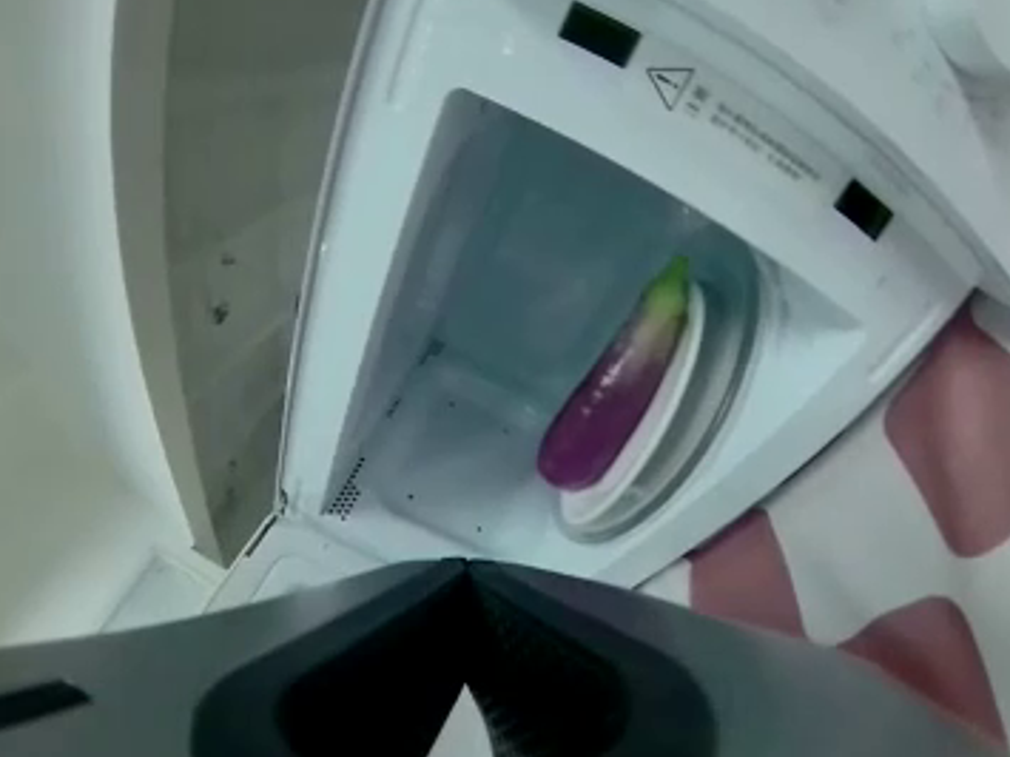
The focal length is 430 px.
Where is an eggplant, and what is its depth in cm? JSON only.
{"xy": [607, 402], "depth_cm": 26.6}
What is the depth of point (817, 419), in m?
0.15
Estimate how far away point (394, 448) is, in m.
0.36
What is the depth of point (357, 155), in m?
0.14
